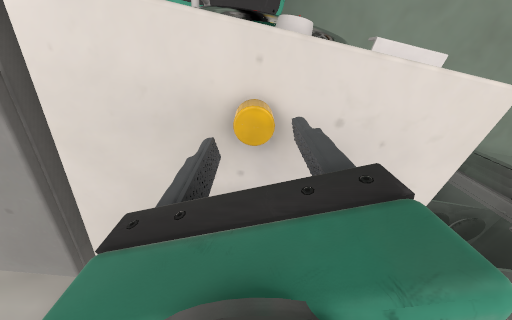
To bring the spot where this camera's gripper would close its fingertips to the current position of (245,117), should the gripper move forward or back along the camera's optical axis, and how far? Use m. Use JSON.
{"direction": "forward", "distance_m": 0.024}

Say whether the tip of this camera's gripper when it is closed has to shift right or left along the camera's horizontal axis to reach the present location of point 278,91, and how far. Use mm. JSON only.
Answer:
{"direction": "right", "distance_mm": 29}

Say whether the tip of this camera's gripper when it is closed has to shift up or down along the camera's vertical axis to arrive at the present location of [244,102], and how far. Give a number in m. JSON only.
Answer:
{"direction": "up", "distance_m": 0.050}

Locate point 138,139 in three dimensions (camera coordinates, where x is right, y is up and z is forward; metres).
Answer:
(-0.163, 0.028, 0.258)

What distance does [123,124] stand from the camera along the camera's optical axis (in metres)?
0.248

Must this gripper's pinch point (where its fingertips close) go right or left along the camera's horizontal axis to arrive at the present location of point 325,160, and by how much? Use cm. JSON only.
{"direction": "right", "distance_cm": 3.9}

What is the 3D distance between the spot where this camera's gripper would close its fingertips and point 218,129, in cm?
8.7

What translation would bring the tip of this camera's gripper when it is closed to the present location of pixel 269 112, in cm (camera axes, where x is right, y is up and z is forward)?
(1.7, 3.2, 2.3)

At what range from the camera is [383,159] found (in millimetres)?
279

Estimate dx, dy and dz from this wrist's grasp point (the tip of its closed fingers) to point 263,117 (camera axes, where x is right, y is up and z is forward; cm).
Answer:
(1.0, 2.7, 2.4)

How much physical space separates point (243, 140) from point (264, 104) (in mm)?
50

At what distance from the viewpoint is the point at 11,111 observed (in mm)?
249

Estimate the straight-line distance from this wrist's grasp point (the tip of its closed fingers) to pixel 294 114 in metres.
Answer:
0.088

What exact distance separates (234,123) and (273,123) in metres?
0.044

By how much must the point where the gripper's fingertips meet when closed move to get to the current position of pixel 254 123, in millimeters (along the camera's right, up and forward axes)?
(0, 21, 28)

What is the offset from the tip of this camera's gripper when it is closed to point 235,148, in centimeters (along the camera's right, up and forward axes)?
(-2.8, -0.4, 8.2)

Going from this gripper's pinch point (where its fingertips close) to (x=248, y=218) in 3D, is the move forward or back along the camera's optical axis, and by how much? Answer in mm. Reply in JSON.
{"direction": "back", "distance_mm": 121}

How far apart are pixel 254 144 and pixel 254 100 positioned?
54 millimetres

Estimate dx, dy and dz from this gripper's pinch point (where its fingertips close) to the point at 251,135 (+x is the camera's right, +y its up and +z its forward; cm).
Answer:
(-0.4, 0.8, 3.5)

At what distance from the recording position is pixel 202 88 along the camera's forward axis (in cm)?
22.7
